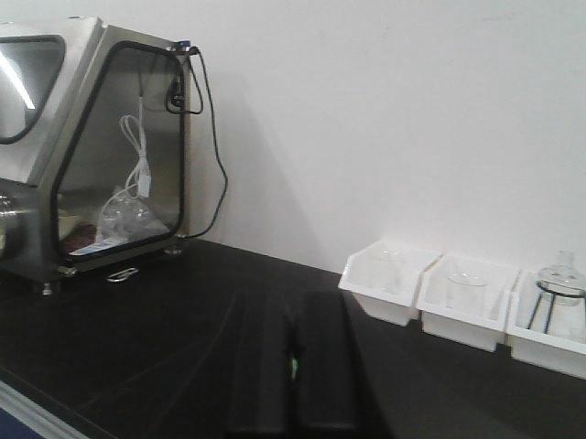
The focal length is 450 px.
Is the distance from the camera to the point at 435,32 greater than the distance to the point at 20,350? -> Yes.
Is the distance from the camera to the point at 363,257 greater than the distance to the point at 503,409? -> Yes.
Is the distance from the camera to the point at 436,96 greater than the distance to the point at 203,203? -> No.
In the actual world, the point at 436,96 is how far from the point at 37,238? -> Approx. 35.4 inches.
I'd like to know the distance between the point at 503,409 and the point at 363,257. -> Approx. 16.5 inches.
